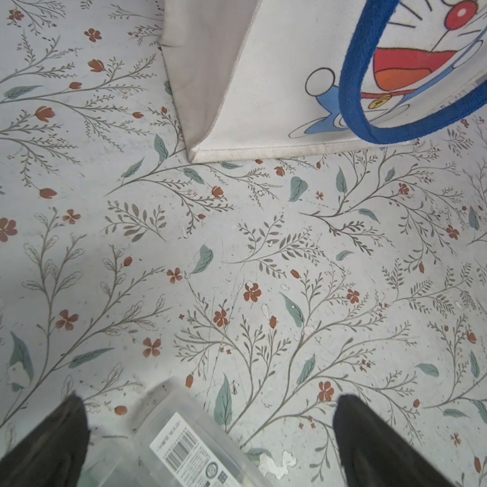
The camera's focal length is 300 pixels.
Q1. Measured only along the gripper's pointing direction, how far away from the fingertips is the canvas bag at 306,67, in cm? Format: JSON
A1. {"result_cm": 18.4}

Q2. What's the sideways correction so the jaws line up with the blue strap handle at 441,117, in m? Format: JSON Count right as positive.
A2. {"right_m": 0.191}

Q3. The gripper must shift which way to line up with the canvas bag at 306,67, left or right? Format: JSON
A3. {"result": "right"}

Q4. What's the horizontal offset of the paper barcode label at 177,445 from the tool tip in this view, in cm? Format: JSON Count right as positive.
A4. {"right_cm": -2.7}

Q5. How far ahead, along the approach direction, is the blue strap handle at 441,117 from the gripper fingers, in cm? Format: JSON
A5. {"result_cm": 21.1}

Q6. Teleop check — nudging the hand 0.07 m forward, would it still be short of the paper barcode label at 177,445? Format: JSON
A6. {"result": false}

